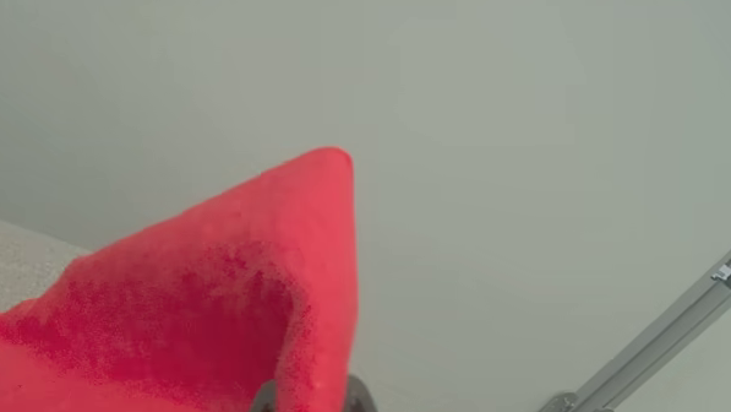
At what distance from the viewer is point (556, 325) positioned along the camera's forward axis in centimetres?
80.2

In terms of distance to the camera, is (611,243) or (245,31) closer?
(245,31)

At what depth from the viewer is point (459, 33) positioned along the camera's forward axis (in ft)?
2.067

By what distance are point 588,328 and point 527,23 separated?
400mm

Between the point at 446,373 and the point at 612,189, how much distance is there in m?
0.303

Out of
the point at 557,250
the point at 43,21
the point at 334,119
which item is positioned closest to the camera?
the point at 43,21

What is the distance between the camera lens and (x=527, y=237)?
738mm

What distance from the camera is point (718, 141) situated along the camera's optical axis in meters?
0.726

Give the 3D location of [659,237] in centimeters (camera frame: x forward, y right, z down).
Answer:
(76.9, 35.1, 4.1)

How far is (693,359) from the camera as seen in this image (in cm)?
81.1

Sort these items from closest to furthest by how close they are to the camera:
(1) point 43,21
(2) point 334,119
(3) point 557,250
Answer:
(1) point 43,21, (2) point 334,119, (3) point 557,250

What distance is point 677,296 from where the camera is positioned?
0.819m

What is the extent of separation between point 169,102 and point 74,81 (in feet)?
0.290

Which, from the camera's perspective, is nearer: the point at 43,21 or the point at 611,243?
the point at 43,21

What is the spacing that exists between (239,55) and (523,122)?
298mm

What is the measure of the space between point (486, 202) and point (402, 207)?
0.314 ft

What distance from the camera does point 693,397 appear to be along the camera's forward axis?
2.759 ft

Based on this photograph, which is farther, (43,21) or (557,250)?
(557,250)

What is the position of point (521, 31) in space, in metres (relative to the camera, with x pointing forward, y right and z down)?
(0.640, 0.145, -0.161)

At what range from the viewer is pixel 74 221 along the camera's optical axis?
0.625m

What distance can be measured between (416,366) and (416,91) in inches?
14.08

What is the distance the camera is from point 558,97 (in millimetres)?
673

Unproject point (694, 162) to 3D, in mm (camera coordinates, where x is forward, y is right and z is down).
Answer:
(734, 364, -44)
